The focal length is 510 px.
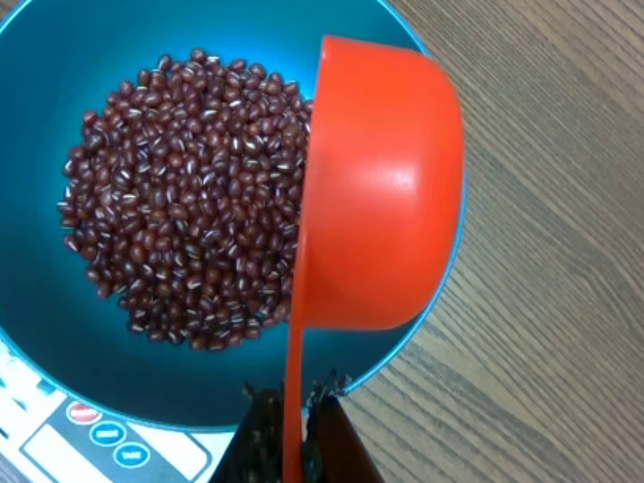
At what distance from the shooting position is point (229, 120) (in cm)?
21.4

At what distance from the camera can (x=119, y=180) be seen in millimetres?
202

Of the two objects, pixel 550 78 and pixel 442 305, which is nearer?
pixel 442 305

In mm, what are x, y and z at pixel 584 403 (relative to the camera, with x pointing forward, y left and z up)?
(286, -144, -89)

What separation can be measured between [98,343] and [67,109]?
92mm

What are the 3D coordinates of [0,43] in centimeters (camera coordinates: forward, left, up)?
(15.8, 10.3, 6.3)

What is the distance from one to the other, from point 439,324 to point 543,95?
14.9 centimetres

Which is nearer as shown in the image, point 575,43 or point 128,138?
point 128,138

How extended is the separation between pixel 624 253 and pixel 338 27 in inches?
8.54

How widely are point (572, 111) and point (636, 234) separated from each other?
8.1cm

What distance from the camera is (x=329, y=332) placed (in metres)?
0.198

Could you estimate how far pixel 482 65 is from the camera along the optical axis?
0.298 metres

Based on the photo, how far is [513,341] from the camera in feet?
0.927

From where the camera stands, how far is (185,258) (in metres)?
0.204

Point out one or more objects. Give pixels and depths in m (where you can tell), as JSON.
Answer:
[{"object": "orange scoop", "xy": [384, 183]}, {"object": "beans", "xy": [187, 205], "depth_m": 0.205}]

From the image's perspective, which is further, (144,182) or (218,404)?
(144,182)

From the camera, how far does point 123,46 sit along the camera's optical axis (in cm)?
20.2

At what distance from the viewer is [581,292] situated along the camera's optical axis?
292mm
